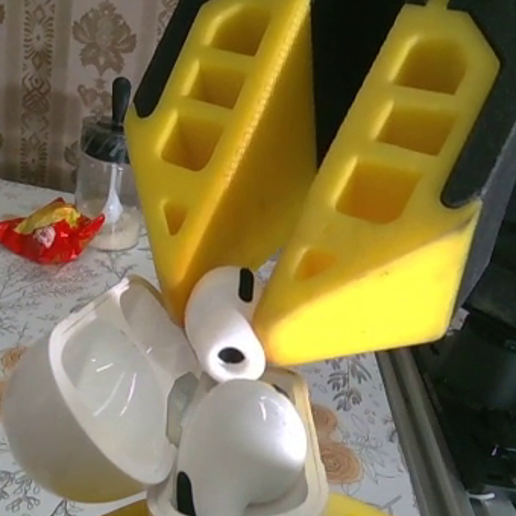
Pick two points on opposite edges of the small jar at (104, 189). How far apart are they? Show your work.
True size ≈ 11.8 cm
Edge pixels: (89, 119), (117, 249)
Size in the image = √((117 − 89)² + (249 − 119)²) = 133 px
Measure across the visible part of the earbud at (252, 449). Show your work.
True size ≈ 1.5 cm
Edge pixels: (179, 449), (307, 449)
Size in the image = 307 − 179 = 128 px
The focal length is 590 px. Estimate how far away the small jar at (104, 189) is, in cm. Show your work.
Distance from the camera = focal length × true size ÷ size in the image = 590 × 11.8 ÷ 133 = 52.3 cm
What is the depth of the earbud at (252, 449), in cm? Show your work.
Distance from the camera = focal length × true size ÷ size in the image = 590 × 1.5 ÷ 128 = 6.9 cm
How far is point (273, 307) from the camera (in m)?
0.092
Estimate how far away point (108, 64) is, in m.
0.637
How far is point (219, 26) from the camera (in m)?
0.112
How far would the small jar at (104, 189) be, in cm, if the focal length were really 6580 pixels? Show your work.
Distance from the camera = focal length × true size ÷ size in the image = 6580 × 11.8 ÷ 133 = 583.8 cm
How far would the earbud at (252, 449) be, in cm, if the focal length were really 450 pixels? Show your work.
Distance from the camera = focal length × true size ÷ size in the image = 450 × 1.5 ÷ 128 = 5.3 cm
